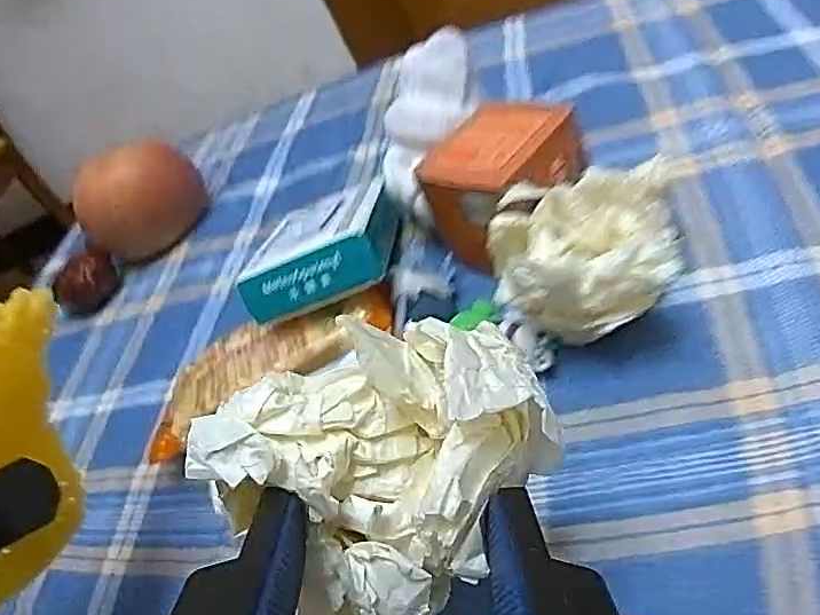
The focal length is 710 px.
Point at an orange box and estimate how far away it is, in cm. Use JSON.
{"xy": [509, 144], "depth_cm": 23.4}
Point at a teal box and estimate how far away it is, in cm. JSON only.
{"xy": [331, 249], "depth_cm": 23.1}
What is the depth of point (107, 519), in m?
0.25
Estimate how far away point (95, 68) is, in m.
1.68
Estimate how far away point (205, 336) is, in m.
0.31
